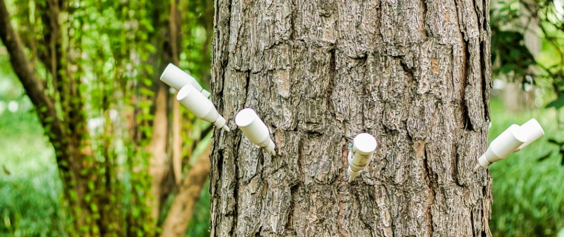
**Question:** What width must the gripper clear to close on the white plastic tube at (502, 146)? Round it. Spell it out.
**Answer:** Three centimetres.

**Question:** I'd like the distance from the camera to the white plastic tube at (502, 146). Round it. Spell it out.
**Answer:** One hundred six centimetres.

